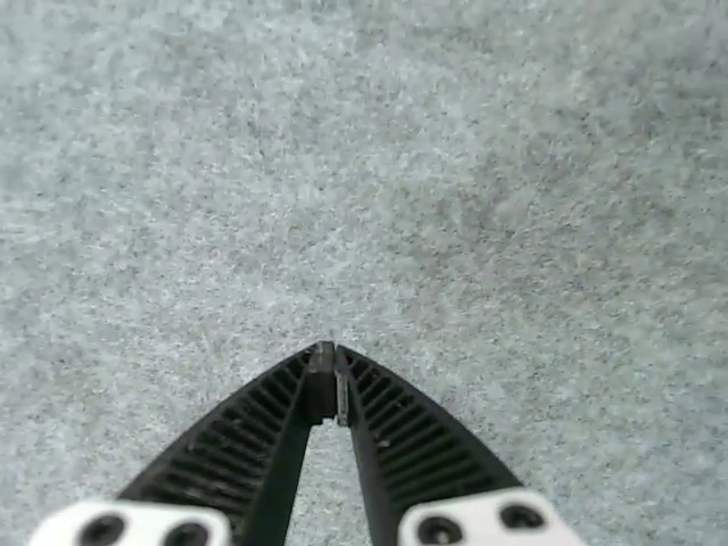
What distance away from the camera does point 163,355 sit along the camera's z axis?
0.571 ft

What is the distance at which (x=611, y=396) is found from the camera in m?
0.168

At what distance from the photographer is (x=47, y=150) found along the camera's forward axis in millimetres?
156

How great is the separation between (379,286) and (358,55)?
67mm

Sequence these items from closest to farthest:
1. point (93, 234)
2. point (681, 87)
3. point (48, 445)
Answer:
point (681, 87) → point (93, 234) → point (48, 445)

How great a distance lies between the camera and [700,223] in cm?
15.0

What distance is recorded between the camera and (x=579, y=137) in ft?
0.477

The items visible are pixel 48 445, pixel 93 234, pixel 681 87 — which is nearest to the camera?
pixel 681 87

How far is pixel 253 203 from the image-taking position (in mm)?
157

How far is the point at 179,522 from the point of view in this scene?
2.87 inches

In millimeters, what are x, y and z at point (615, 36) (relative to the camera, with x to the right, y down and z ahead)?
(70, -61, 137)

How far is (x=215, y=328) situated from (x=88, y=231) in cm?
5.0

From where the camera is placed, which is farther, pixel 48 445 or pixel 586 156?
pixel 48 445

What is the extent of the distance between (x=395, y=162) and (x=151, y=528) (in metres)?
0.111

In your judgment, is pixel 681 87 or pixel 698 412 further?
pixel 698 412

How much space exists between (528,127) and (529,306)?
0.054 meters

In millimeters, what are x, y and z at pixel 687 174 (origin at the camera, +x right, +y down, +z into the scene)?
(95, -27, 146)

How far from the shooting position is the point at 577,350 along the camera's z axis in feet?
0.539

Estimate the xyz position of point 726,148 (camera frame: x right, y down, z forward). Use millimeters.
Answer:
(104, -34, 143)

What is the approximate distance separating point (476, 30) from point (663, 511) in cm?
17.2

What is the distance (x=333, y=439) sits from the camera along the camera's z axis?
0.180 m

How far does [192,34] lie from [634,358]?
6.44 inches

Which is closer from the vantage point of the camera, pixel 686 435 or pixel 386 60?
pixel 386 60
